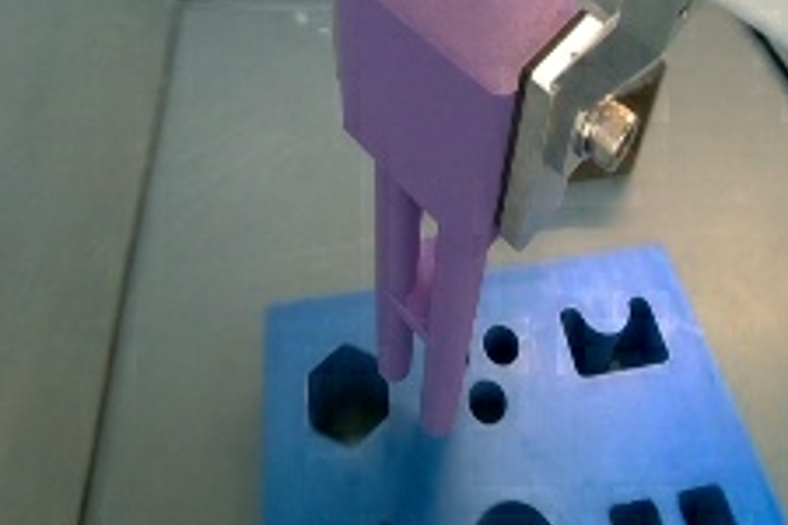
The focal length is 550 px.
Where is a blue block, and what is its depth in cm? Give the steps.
Pixel: (600, 449)
Edge pixels: (267, 465), (758, 465)
Apparent size = 758 - 267 = 491 px
Physical size: about 22.5 cm
Distance from the camera = focal length * physical size / apparent size = 550 * 22.5 / 491 = 25.2 cm
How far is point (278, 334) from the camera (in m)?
0.286
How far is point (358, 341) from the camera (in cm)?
28.3
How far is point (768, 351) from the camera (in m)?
0.336
